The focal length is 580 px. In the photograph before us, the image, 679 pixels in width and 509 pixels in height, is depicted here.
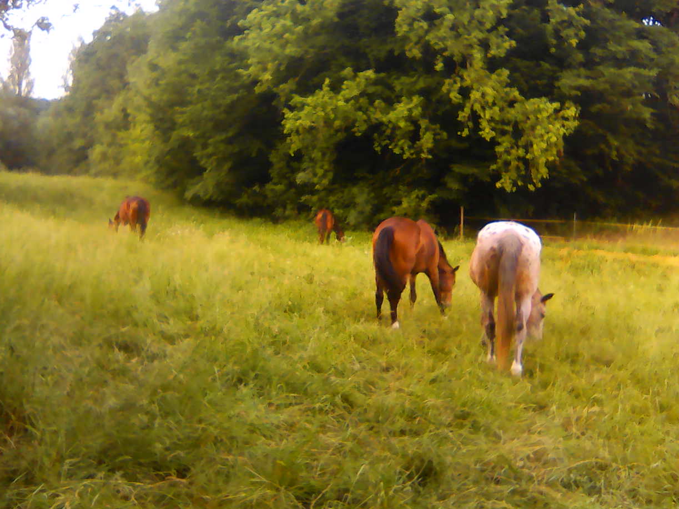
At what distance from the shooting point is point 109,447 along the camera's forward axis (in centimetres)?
355

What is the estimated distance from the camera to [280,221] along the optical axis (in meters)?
20.8

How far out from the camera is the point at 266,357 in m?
4.93

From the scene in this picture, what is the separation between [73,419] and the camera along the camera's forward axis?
3.65m

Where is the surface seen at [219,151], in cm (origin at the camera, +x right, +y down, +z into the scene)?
(-427, -365, 2068)

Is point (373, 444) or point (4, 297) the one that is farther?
point (4, 297)

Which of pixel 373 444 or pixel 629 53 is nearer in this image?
pixel 373 444

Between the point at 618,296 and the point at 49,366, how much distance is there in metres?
7.41

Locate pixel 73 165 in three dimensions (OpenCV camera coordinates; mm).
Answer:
(-11942, -4005, 25985)

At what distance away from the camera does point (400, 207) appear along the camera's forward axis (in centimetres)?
1643

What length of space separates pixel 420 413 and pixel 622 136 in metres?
16.2

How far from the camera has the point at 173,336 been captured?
5.38 m

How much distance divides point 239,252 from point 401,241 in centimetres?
390

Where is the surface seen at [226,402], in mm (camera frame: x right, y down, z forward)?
(-811, 1061, 4154)

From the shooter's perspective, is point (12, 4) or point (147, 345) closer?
point (147, 345)

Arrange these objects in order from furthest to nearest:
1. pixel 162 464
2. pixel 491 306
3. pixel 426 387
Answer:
pixel 491 306 > pixel 426 387 > pixel 162 464

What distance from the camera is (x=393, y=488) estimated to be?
3.31 meters

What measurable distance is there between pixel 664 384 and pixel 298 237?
39.4ft

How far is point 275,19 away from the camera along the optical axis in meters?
16.6

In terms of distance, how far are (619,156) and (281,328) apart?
686 inches

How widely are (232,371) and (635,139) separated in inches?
736

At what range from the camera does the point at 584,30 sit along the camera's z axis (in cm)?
1628

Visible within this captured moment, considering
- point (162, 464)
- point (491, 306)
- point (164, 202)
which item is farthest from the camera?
point (164, 202)
